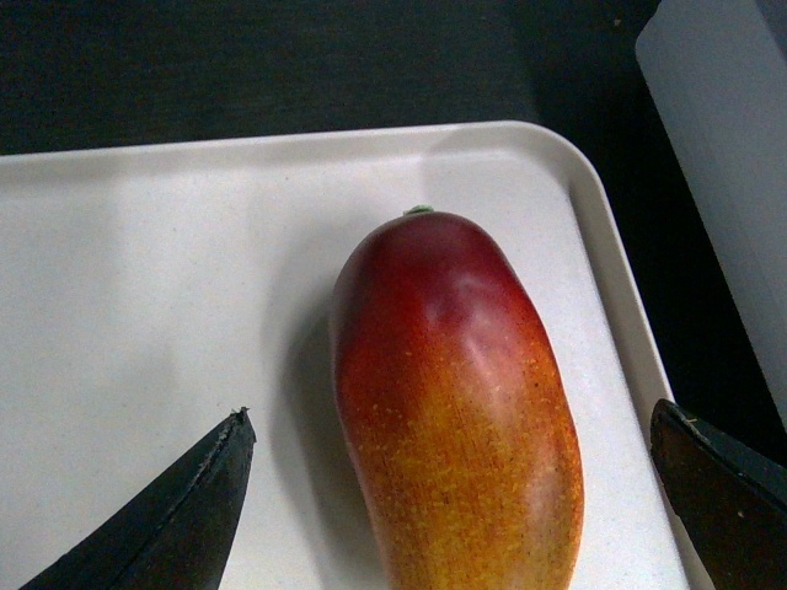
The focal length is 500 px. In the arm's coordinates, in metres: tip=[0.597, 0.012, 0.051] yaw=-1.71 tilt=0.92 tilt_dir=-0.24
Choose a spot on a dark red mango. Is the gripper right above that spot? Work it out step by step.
Dark red mango: at (455, 393)
Spot straight below the gripper: (442, 422)
Gap right in the picture ≈ 0.003 m
Gap up in the picture ≈ 0.006 m
Picture right, in the arm's axes = (cos(yaw), sin(yaw)) = (cos(-1.71), sin(-1.71)) = (-0.139, -0.990)
Picture up, in the arm's axes = (-sin(yaw), cos(yaw)) = (0.990, -0.139)
Move = gap right × picture right + gap up × picture up = 0.003 × (-0.139, -0.990) + 0.006 × (0.990, -0.139) = (0.006, -0.004) m
New position = tip + move = (0.597, 0.012) + (0.006, -0.004) = (0.603, 0.008) m
Length of the move = √(0.006² + (-0.004)²) = 0.007 m
Lined up (within 0.02 m)? 0.007 < 0.02, so yes
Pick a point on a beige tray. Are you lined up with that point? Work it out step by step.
Beige tray: at (146, 247)
Spot straight below the gripper: (442, 422)
Gap right in the picture ≈ -0.090 m
Gap up in the picture ≈ 0.068 m
Picture right, in the arm's axes = (cos(yaw), sin(yaw)) = (cos(-1.71), sin(-1.71)) = (-0.139, -0.990)
Picture up, in the arm's axes = (-sin(yaw), cos(yaw)) = (0.990, -0.139)
Move = gap right × picture right + gap up × picture up = -0.090 × (-0.139, -0.990) + 0.068 × (0.990, -0.139) = (0.080, 0.080) m
New position = tip + move = (0.597, 0.012) + (0.080, 0.080) = (0.677, 0.092) m
Length of the move = √(0.080² + 0.080²) = 0.113 m
Lined up (within 0.02 m)? 0.113 ≥ 0.02, so no
